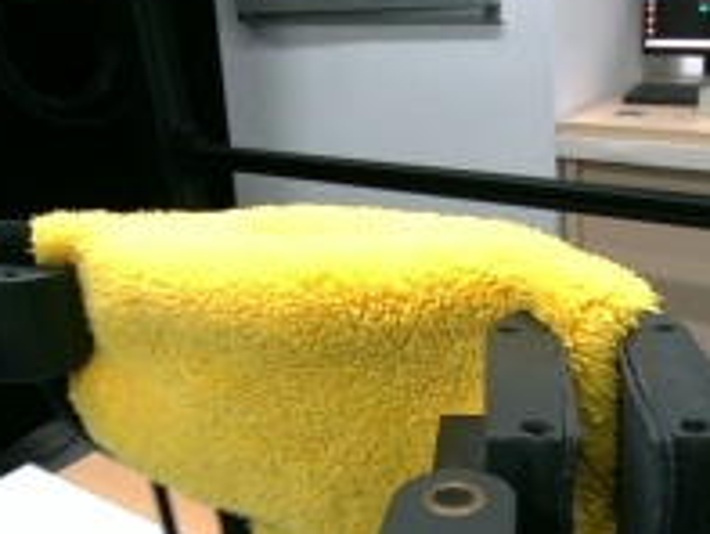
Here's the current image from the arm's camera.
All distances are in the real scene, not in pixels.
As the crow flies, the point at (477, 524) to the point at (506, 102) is 1.46 meters.
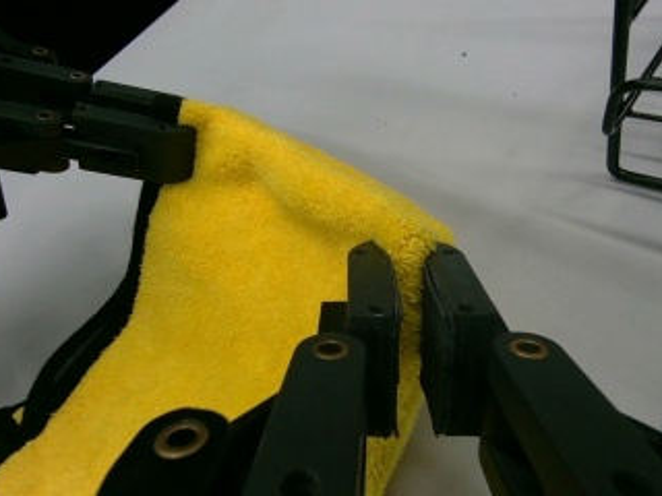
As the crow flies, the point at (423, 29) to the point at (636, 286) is 0.21 meters.
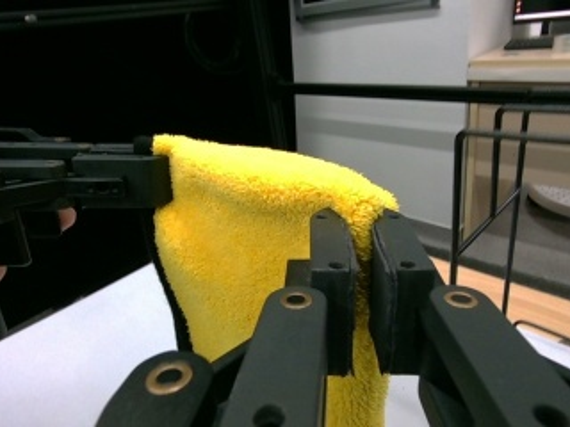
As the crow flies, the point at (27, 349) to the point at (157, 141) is 0.45 meters.
